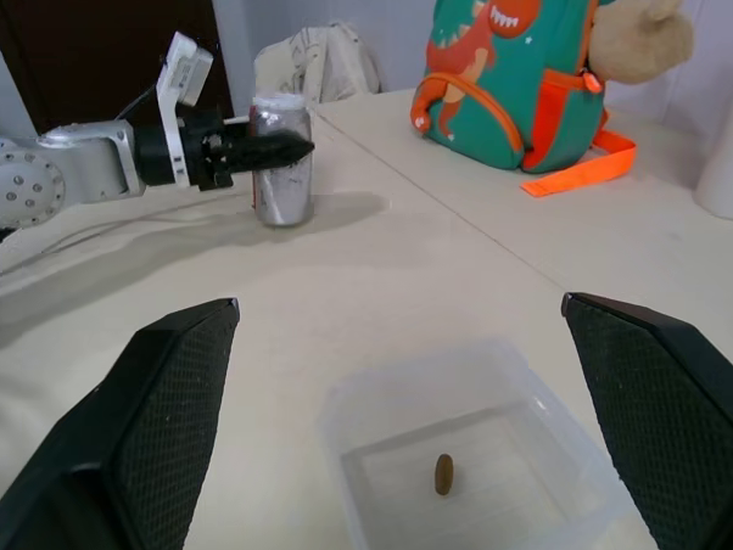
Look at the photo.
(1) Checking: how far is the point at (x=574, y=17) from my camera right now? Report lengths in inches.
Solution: about 17.6 in
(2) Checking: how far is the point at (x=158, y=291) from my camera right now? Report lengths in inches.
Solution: about 14.9 in
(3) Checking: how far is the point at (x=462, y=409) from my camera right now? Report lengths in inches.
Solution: about 11.0 in
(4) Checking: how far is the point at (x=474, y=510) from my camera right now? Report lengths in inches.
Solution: about 9.1 in
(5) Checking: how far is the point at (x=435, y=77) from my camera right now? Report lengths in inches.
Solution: about 23.2 in
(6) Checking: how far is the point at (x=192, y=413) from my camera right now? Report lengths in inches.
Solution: about 3.0 in
